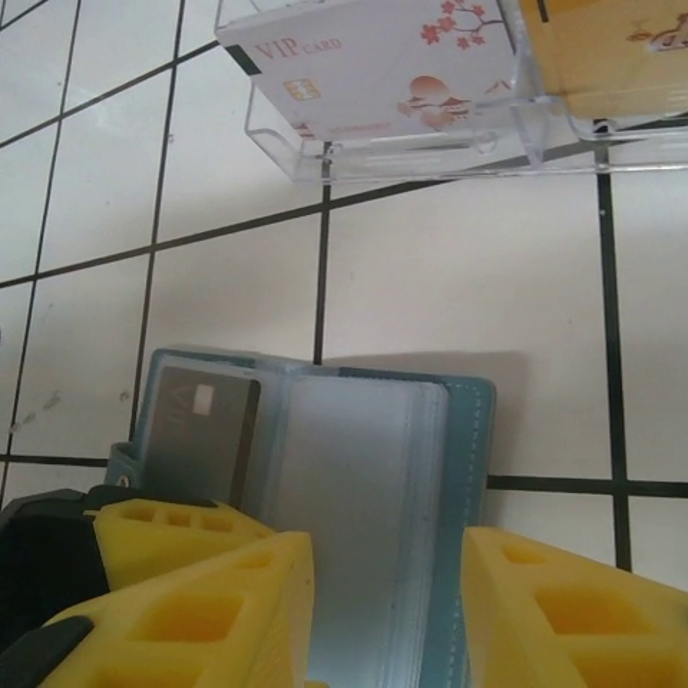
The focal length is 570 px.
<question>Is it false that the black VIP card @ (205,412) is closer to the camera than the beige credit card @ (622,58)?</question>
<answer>Yes</answer>
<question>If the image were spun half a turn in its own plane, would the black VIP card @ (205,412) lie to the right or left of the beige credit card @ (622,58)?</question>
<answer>Right</answer>
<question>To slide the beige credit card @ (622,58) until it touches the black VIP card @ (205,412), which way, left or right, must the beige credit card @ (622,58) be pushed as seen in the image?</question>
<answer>Left</answer>
